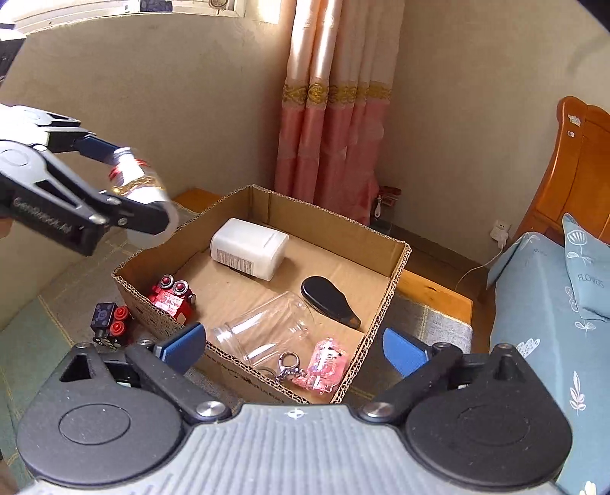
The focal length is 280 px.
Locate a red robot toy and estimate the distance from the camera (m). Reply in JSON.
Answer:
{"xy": [172, 297], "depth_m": 0.286}

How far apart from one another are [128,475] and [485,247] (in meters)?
1.490

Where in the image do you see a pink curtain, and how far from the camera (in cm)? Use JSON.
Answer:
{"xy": [336, 114], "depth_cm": 64.2}

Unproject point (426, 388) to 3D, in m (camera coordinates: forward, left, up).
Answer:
(0.063, -0.034, -0.033)

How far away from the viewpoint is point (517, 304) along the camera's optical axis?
0.714 metres

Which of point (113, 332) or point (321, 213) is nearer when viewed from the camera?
point (113, 332)

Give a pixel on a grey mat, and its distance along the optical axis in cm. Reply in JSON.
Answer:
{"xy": [431, 324], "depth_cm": 34.0}

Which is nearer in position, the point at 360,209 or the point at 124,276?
the point at 124,276

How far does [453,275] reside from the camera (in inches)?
48.16

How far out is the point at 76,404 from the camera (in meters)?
0.045

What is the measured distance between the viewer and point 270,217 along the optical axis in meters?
0.427

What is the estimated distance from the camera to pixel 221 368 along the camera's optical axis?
8.62 inches

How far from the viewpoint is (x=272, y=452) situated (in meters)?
0.043

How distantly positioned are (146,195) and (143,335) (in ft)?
0.642

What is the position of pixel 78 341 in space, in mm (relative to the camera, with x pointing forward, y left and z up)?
(261, 263, -97)

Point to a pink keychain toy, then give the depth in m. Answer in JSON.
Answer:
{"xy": [324, 366], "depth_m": 0.248}

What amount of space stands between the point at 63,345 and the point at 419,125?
132.8cm

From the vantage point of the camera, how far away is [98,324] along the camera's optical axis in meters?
0.258

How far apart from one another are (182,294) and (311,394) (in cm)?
16.9

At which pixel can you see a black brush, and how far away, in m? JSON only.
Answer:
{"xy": [328, 301], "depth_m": 0.320}

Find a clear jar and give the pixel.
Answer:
(267, 335)

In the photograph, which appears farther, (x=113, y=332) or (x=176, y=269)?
(x=176, y=269)

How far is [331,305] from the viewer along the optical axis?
0.316 m
